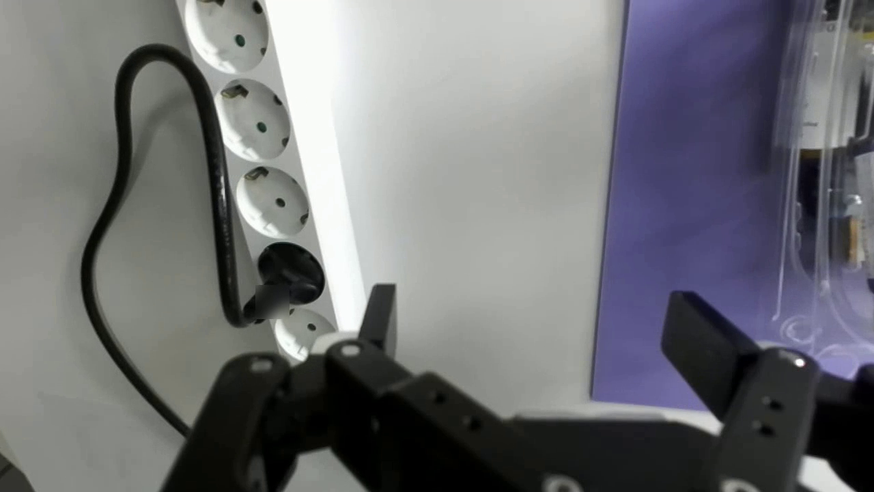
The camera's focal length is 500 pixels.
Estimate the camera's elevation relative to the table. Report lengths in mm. 259mm
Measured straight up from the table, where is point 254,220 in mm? 35mm
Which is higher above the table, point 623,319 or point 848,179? Point 848,179
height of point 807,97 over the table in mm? 25mm
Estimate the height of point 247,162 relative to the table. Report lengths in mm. 39mm
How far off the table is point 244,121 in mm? 23mm
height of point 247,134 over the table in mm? 25mm
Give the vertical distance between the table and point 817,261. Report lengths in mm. 16mm
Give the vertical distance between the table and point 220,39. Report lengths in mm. 27mm
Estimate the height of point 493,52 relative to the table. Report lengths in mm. 0mm
